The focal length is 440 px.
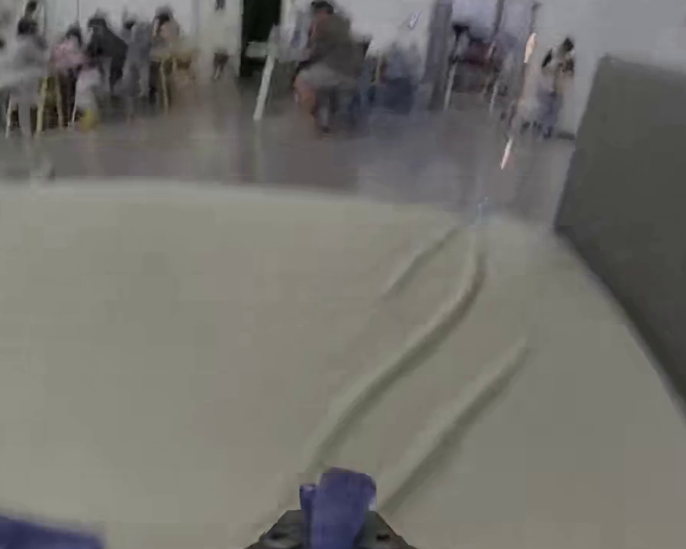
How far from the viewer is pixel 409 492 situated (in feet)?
1.405

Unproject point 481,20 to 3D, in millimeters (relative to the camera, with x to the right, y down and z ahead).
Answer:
(2101, -3890, 5832)

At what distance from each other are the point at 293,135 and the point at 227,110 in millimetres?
1452

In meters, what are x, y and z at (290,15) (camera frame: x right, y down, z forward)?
(-0.731, -3.850, 5.828)

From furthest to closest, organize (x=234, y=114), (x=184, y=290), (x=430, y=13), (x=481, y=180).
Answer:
1. (x=430, y=13)
2. (x=234, y=114)
3. (x=481, y=180)
4. (x=184, y=290)

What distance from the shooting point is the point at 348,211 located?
108.2 centimetres

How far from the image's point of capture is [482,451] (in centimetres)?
48.3

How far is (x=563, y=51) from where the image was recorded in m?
5.741

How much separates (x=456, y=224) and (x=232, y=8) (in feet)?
20.837

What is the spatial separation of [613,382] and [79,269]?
0.962 meters

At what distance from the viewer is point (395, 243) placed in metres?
0.945

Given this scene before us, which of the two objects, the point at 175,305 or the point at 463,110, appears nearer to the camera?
the point at 175,305

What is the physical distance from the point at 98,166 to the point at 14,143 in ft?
6.022

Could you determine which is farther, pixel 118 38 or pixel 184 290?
pixel 118 38

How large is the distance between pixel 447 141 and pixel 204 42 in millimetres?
4067

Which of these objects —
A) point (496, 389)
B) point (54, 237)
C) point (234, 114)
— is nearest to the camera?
point (496, 389)

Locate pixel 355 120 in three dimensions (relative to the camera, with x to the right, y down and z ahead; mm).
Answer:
(137, -1687, 4648)

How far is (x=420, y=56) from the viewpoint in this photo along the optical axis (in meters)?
6.058

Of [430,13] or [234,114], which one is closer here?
[234,114]

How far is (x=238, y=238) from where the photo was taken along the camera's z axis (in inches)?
35.21

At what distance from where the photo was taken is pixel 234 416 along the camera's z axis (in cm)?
49.4

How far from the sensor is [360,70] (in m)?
3.780

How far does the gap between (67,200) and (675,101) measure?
1.418 meters
